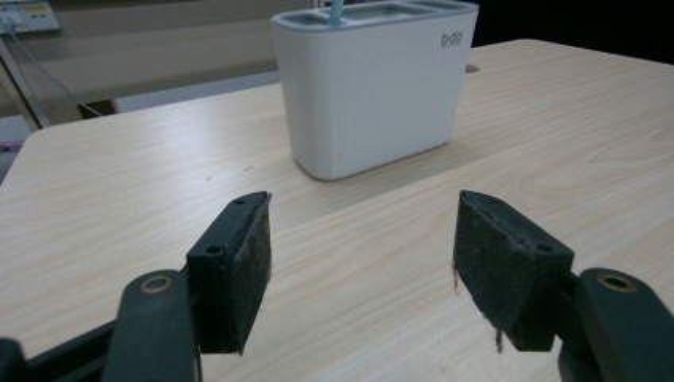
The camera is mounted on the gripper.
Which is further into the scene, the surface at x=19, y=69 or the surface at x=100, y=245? surface at x=19, y=69
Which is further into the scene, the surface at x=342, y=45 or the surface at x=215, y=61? surface at x=215, y=61
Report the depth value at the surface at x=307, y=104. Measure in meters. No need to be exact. 0.24
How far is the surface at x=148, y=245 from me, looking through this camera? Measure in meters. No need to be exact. 0.22
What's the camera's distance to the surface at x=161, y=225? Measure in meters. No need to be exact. 0.23
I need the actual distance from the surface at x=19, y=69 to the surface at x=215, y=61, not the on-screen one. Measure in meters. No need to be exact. 0.70
